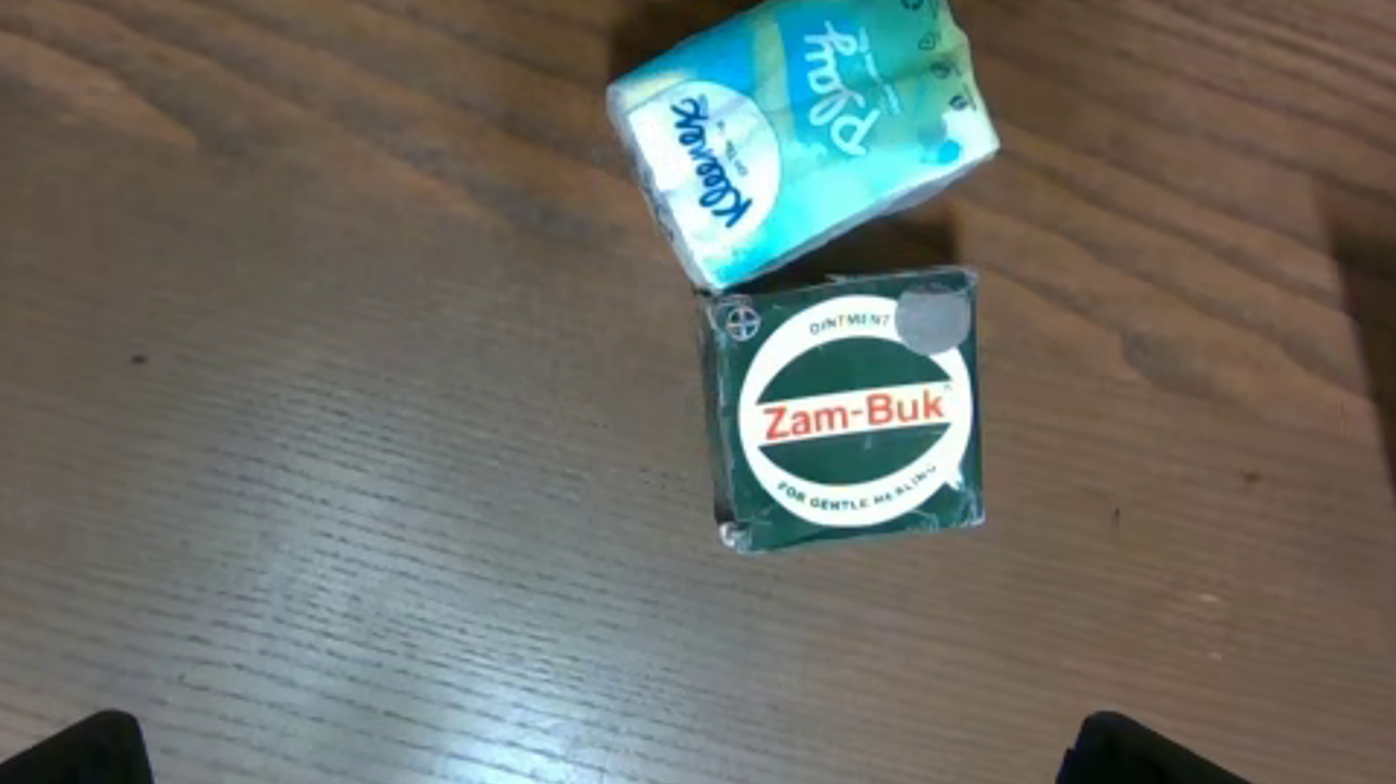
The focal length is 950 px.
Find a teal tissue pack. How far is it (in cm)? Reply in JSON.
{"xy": [802, 118], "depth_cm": 20.2}
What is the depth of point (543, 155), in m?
0.233
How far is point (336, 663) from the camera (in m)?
0.257
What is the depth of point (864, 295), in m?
0.219
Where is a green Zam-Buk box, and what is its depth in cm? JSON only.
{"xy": [840, 365], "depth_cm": 22.2}
